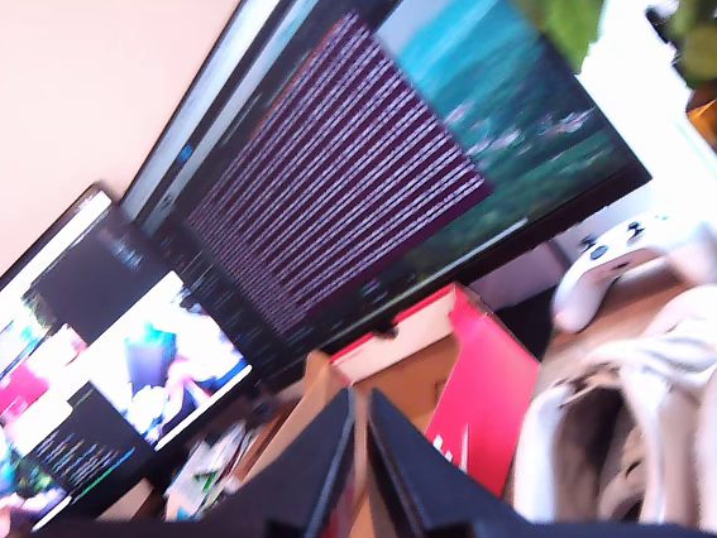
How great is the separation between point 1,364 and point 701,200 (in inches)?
39.24

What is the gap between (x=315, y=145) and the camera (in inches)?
21.66

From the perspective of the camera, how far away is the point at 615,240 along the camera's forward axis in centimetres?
53.6

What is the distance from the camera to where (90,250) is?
0.830 meters

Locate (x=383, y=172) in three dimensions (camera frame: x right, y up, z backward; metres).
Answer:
(0.023, 0.088, -0.525)

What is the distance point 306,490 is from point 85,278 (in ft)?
2.826

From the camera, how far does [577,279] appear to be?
1.795 ft

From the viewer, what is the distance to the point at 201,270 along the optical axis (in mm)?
747

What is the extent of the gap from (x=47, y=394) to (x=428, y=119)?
2.611 feet

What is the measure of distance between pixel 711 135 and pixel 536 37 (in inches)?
6.53

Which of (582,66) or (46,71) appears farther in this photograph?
(46,71)

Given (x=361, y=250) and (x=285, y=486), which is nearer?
(x=285, y=486)

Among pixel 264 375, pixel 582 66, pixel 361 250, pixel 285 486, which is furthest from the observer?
pixel 264 375

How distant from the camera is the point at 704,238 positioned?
457mm

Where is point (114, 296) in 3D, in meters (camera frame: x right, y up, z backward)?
(-0.363, -0.041, -0.853)

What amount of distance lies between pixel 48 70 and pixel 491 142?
1.913 feet

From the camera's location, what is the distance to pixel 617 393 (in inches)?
12.68

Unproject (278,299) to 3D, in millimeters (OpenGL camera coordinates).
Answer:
(-96, -38, -692)

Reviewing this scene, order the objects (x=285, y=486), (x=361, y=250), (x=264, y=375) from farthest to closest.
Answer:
(x=264, y=375) → (x=361, y=250) → (x=285, y=486)

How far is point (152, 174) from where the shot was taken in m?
0.709

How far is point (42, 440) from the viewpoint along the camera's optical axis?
0.961 meters

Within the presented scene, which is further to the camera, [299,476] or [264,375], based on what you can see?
[264,375]

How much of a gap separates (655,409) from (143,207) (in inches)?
25.97
